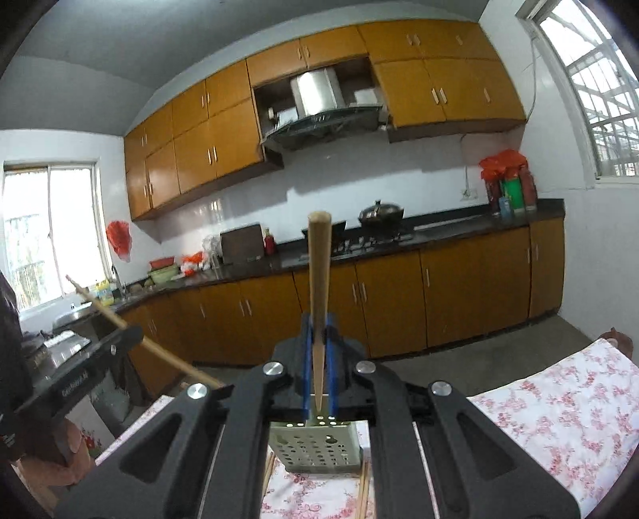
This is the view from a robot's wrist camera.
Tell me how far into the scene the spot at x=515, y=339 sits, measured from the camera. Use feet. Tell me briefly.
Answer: Roughly 3.9 ft from the viewpoint.
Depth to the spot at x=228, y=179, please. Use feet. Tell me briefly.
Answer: Maybe 5.9 ft.
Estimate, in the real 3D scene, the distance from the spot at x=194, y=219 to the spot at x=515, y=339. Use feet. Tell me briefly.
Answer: They're about 9.6 ft apart.
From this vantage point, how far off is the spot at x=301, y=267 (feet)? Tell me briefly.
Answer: The depth is 4.8 ft.
